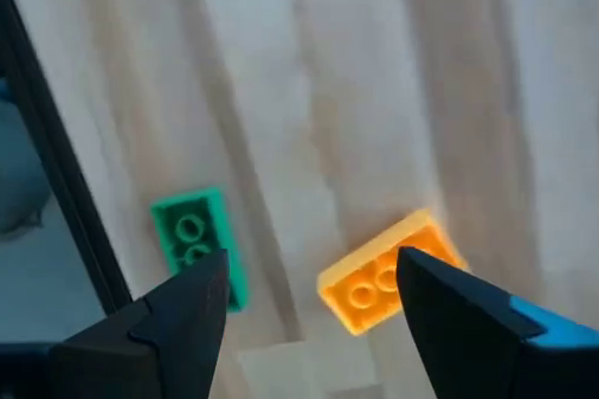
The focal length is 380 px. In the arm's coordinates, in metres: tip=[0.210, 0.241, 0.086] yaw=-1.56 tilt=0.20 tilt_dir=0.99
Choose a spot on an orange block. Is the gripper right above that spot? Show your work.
Orange block: pixel (382, 283)
Spot straight below the gripper: (330, 189)
Gap right in the picture ~ 0.029 m
Gap up in the picture ~ -0.043 m
Picture right, in the arm's axes = (cos(yaw), sin(yaw)) = (cos(-1.56), sin(-1.56)) = (0.011, -1.000)
Picture up, in the arm's axes = (-sin(yaw), cos(yaw)) = (1.000, 0.011)
Move = gap right * picture right + gap up * picture up = 0.029 * (0.011, -1.000) + (-0.043) * (1.000, 0.011) = (-0.043, -0.029) m
New position = tip + move = (0.210, 0.241) + (-0.043, -0.029) = (0.167, 0.212) m
Distance to move = sqrt((-0.043)**2 + (-0.029)**2) = 0.052 m
Lined up (within 0.02 m)? 0.052 >= 0.02, so no
